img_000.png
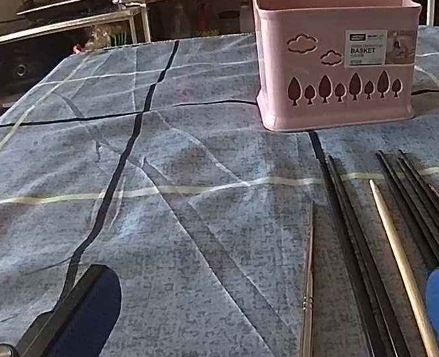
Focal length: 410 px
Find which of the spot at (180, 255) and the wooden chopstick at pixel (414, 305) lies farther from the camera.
The spot at (180, 255).

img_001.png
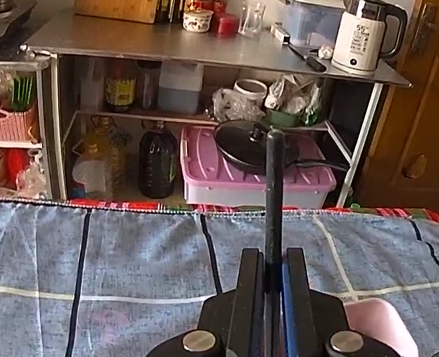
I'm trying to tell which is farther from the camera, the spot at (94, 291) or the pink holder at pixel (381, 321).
The spot at (94, 291).

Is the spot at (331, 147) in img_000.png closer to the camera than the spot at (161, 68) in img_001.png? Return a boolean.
True

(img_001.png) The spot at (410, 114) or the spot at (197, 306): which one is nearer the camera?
The spot at (197, 306).

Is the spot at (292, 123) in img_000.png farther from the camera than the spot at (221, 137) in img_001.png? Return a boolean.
False

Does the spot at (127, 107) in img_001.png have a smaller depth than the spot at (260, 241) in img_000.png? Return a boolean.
False

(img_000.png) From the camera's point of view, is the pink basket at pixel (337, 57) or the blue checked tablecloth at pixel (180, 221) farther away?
The pink basket.

